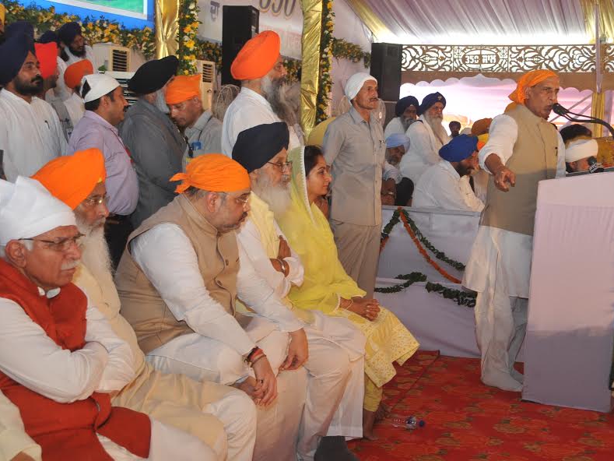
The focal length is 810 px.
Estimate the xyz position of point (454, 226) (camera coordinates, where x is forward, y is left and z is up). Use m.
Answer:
(5.85, -1.06, 0.03)

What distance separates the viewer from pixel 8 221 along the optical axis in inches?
79.9

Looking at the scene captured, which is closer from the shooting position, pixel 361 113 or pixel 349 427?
pixel 349 427

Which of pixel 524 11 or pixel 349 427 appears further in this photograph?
pixel 524 11

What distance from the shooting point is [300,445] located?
3.43 metres

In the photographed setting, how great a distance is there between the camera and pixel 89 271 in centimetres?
253

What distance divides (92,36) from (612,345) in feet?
17.3

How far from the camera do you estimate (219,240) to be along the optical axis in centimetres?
296

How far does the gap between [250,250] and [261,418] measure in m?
0.74

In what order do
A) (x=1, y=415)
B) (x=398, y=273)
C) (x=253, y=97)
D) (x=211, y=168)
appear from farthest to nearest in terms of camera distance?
(x=398, y=273), (x=253, y=97), (x=211, y=168), (x=1, y=415)

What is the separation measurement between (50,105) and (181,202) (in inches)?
72.8

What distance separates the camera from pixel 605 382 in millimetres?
4201

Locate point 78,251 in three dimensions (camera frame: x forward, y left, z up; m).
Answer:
(2.11, 0.59, -0.06)

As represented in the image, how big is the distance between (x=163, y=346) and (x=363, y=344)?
105 cm

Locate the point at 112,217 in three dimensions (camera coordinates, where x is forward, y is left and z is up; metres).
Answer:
(4.01, 0.96, 0.06)

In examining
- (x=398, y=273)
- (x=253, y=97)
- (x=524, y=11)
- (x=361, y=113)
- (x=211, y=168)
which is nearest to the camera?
(x=211, y=168)

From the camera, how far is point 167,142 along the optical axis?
4257 millimetres

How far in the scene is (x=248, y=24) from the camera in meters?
8.94

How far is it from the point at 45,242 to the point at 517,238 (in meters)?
3.10

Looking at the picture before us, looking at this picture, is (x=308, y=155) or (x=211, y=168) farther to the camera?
(x=308, y=155)

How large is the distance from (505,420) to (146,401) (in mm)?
2263

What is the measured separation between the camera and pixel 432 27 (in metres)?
14.8

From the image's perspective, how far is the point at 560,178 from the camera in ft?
13.9
